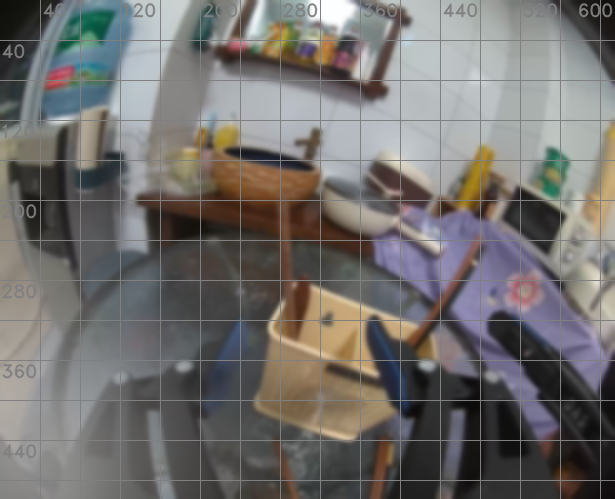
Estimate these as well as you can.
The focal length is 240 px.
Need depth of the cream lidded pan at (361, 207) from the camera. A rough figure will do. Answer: approximately 684 millimeters
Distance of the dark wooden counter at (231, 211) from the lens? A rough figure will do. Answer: approximately 656 millimeters
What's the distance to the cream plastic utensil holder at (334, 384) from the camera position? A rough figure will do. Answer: approximately 163 millimeters
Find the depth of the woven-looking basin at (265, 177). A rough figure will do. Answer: approximately 635 millimeters
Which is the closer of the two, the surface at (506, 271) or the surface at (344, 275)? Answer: the surface at (344, 275)
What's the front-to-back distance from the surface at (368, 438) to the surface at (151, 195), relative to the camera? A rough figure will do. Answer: approximately 378 millimeters
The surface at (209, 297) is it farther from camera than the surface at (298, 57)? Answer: no
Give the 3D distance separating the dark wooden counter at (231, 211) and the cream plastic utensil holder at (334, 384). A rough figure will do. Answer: approximately 597 millimeters
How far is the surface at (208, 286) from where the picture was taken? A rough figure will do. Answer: approximately 390 millimeters
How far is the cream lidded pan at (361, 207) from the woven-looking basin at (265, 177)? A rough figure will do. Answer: approximately 296 millimeters
